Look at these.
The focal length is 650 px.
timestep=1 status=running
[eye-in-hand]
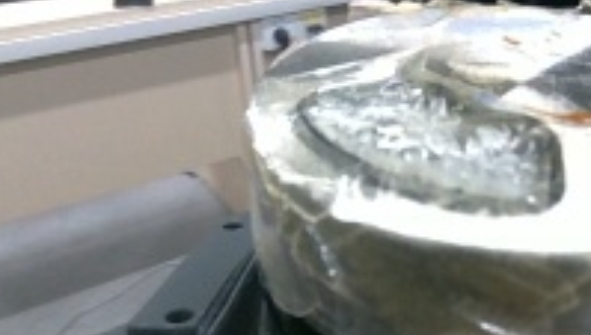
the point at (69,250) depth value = 6.6 ft
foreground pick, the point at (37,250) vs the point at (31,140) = the point at (31,140)
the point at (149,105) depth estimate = 5.2 ft
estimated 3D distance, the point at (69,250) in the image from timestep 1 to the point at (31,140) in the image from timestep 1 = 2.0 ft
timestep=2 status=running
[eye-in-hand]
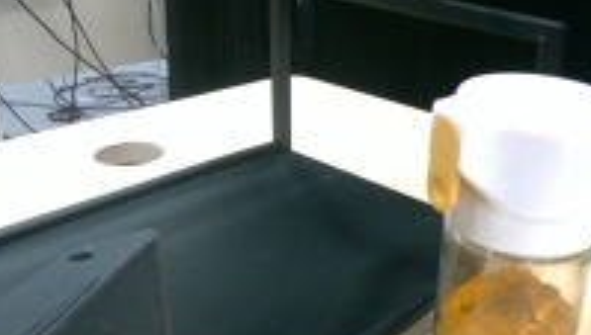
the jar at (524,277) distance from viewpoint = 0.7 ft
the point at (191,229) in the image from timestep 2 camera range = 1.2 ft
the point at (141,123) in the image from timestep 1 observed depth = 5.2 ft
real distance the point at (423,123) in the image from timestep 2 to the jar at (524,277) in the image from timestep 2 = 1.2 ft
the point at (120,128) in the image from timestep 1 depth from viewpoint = 5.1 ft
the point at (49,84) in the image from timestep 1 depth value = 4.8 ft
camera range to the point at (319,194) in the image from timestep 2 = 1.3 ft
